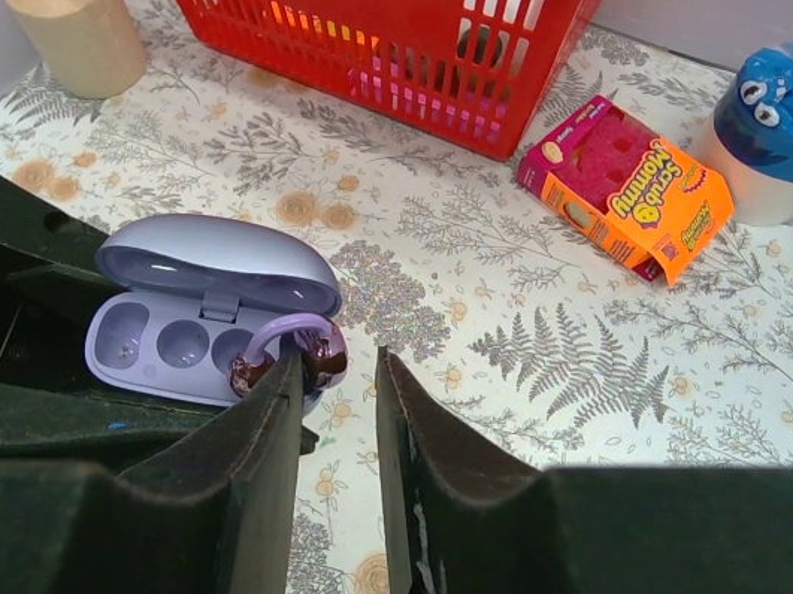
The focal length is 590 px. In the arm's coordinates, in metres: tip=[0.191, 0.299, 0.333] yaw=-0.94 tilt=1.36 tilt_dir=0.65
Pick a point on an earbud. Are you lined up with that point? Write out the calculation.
Earbud: pixel (321, 344)
Going straight down, the gripper lands at: (377, 519)
Error right in the picture: about -0.004 m
Error up in the picture: about 0.006 m
Picture right, in the arm's axes = (cos(yaw), sin(yaw)) = (cos(-0.94), sin(-0.94)) = (0.590, -0.808)
Picture up, in the arm's axes = (-sin(yaw), cos(yaw)) = (0.808, 0.590)
Move = error right * picture right + error up * picture up = -0.004 * (0.590, -0.808) + 0.006 * (0.808, 0.590) = (0.002, 0.007) m
Goal = tip + move = (0.191, 0.299) + (0.002, 0.007) = (0.193, 0.306) m
Distance to move = sqrt(0.002^2 + 0.007^2) = 0.007 m
Lined up (within 0.02 m)? 0.007 < 0.02, so yes
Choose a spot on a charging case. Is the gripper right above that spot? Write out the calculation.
Charging case: pixel (205, 278)
Going straight down, the gripper lands at: (377, 519)
Error right in the picture: about -0.034 m
Error up in the picture: about 0.021 m
Picture right, in the arm's axes = (cos(yaw), sin(yaw)) = (cos(-0.94), sin(-0.94)) = (0.590, -0.808)
Picture up, in the arm's axes = (-sin(yaw), cos(yaw)) = (0.808, 0.590)
Move = error right * picture right + error up * picture up = -0.034 * (0.590, -0.808) + 0.021 * (0.808, 0.590) = (-0.003, 0.040) m
Goal = tip + move = (0.191, 0.299) + (-0.003, 0.040) = (0.188, 0.339) m
Distance to move = sqrt((-0.003)^2 + 0.040^2) = 0.040 m
Lined up (within 0.02 m)? 0.040 >= 0.02, so no
